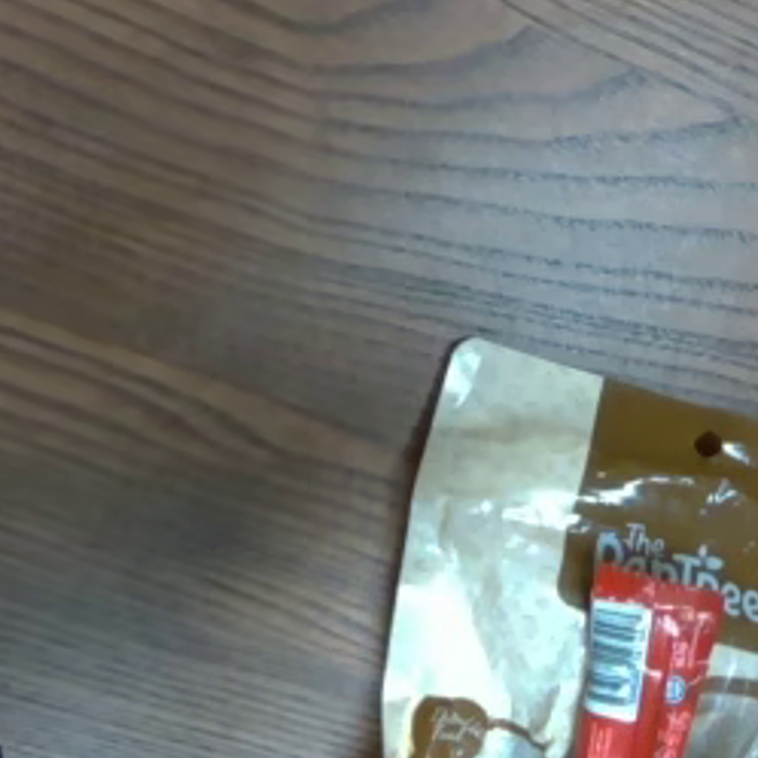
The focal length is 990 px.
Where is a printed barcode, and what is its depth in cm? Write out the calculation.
Position in the image: (619, 622)
Opposite edges: (611, 716), (622, 604)
Size in pixels = sqrt((622 - 611)^2 + (716 - 604)^2) = 113 px
Real size: about 3.1 cm
Depth = focal length * real size / size in pixels = 990 * 3.1 / 113 = 27.2 cm
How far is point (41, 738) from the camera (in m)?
0.281
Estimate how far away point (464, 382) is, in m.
0.281
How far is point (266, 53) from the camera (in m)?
0.259
